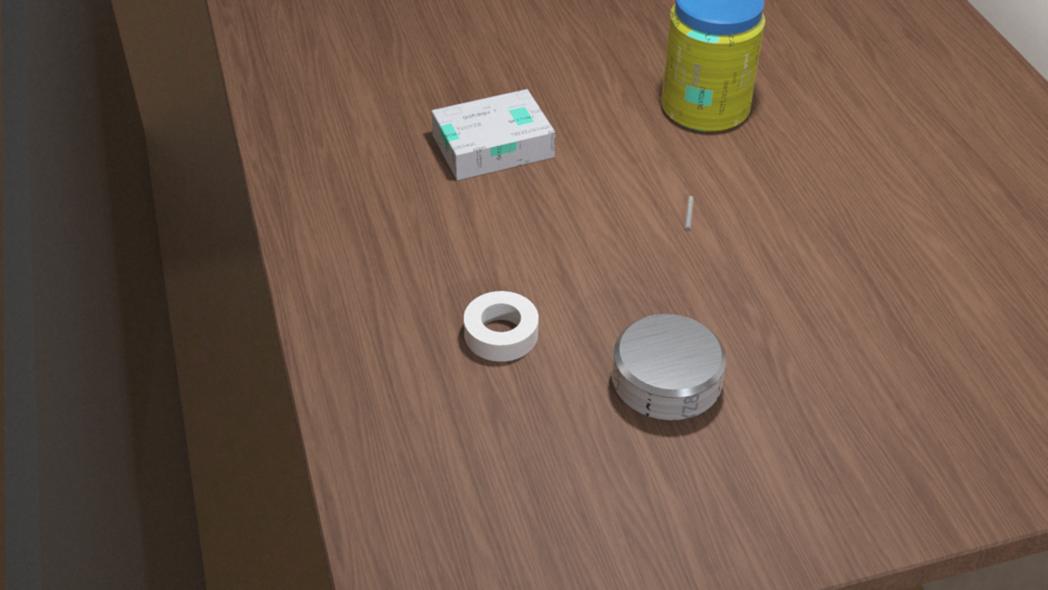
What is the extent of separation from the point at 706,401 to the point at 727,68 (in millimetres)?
351

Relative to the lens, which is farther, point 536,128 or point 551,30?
point 551,30

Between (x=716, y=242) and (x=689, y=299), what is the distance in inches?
2.94

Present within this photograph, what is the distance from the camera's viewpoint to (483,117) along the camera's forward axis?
1160 millimetres

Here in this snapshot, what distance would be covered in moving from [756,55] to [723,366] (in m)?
0.349

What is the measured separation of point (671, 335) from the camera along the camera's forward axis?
0.963m

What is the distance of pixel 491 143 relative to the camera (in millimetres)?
1133

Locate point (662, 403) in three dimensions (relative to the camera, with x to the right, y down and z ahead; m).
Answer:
(0.102, 0.080, 0.930)

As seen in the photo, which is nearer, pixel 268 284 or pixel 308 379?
pixel 308 379

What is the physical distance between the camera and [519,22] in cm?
132.7

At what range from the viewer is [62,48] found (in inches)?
55.15

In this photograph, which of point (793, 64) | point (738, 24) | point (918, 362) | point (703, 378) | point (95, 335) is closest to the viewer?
point (703, 378)

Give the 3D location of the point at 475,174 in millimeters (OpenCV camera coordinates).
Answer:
(-44, -109, 1146)

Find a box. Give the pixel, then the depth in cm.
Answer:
(492, 134), 114.3 cm

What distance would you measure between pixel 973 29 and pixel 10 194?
3.148 ft

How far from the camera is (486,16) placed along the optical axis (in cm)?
133.5

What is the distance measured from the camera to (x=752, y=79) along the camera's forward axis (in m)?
1.173

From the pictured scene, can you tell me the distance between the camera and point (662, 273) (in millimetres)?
1060
